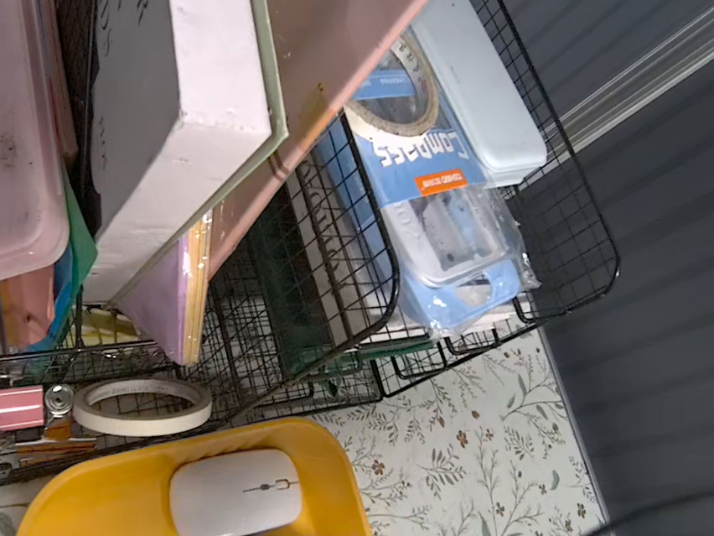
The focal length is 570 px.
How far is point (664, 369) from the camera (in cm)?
68.5
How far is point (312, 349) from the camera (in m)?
0.364
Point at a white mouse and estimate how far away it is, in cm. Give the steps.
Location: (235, 495)
Edges: (171, 508), (299, 482)
Apparent span = sqrt((299 - 171)**2 + (508 - 482)**2) = 131 px
True span ~ 9.9 cm
Distance = focal length * true span / apparent span = 570 * 9.9 / 131 = 43.1 cm
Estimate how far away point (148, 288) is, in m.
0.349
